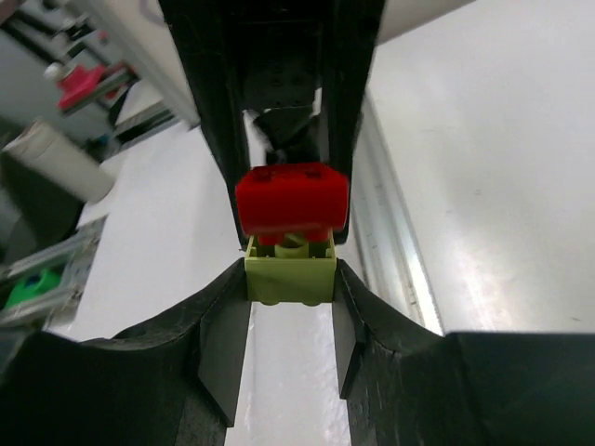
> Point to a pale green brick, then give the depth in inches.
290,277, 5.1 in
